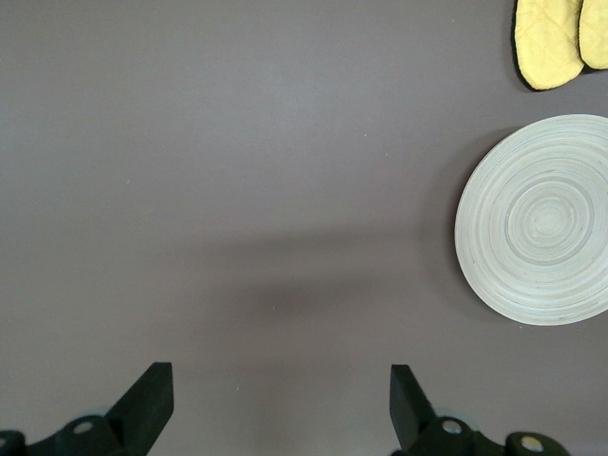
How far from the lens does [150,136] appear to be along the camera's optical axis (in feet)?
1.683

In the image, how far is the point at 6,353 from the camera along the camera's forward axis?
0.575 metres

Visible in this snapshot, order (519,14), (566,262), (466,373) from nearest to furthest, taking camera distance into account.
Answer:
(519,14) < (566,262) < (466,373)

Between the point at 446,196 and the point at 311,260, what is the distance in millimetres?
218

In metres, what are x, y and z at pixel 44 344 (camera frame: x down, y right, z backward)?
(0.177, -0.413, -0.573)

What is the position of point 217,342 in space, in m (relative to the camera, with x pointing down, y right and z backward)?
(0.173, -0.140, -0.574)

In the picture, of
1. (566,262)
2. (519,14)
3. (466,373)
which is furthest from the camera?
(466,373)

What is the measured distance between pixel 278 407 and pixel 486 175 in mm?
476

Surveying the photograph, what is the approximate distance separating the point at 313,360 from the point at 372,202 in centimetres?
26.4

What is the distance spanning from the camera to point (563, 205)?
522 mm

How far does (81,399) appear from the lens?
59.2 centimetres

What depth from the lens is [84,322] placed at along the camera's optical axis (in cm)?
56.6

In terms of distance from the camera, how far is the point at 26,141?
1.684 feet

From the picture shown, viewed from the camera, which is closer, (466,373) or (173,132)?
(173,132)

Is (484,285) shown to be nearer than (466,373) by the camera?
Yes

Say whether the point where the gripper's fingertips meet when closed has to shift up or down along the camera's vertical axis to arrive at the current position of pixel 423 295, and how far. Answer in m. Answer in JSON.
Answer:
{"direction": "down", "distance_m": 0.036}

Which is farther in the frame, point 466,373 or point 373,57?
point 466,373

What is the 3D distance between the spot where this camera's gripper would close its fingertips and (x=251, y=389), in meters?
0.473

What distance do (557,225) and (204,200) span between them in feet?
1.676

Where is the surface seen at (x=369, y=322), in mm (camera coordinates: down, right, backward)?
(140, 96, -569)

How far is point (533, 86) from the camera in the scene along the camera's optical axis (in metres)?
0.496

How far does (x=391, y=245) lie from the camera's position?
0.546 metres

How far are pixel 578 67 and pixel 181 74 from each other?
53.2cm

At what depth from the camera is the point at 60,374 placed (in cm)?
58.3

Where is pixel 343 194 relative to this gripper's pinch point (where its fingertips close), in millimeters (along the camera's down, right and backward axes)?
(-116, 63, -365)

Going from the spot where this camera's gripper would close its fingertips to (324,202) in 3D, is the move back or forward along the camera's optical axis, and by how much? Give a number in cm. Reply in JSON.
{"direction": "forward", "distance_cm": 36.7}

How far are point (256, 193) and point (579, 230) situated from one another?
1.544 feet
